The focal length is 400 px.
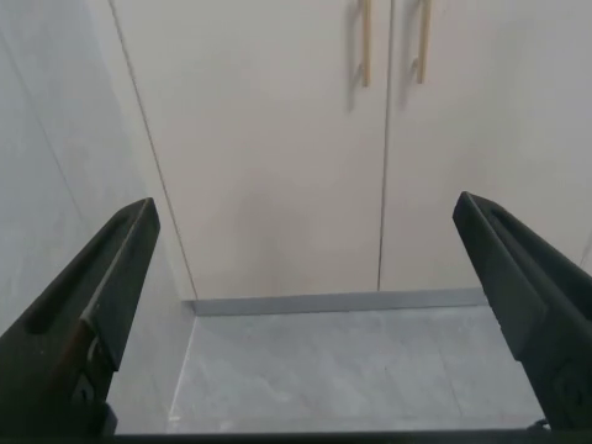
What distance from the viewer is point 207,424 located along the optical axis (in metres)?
0.762

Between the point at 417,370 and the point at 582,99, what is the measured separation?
572 millimetres

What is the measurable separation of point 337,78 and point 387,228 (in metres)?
0.307

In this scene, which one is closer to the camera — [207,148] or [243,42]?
[243,42]

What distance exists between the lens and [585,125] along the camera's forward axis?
681 millimetres

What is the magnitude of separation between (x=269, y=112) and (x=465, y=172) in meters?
0.360

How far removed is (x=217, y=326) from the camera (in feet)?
3.117

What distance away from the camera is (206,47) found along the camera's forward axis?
60.3cm

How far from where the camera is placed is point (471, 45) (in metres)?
0.607

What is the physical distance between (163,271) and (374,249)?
0.423 m

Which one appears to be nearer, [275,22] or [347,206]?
[275,22]

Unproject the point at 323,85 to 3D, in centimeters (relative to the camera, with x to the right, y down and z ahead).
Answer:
(4.1, -21.3, 63.6)

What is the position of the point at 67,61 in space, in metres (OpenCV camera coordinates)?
(-0.314, -0.220, 0.535)

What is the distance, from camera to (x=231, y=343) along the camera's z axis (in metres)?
0.918

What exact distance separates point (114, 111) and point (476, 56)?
569mm

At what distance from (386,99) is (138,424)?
2.216 ft

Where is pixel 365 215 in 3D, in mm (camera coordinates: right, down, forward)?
(129, -13, 774)

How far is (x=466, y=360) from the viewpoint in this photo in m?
0.853

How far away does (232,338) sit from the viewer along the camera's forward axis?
0.926 metres

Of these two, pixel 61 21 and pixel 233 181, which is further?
pixel 233 181

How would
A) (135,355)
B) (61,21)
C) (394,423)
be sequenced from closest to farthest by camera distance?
(61,21), (135,355), (394,423)

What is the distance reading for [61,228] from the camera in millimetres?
508

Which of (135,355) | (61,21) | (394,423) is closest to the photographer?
(61,21)
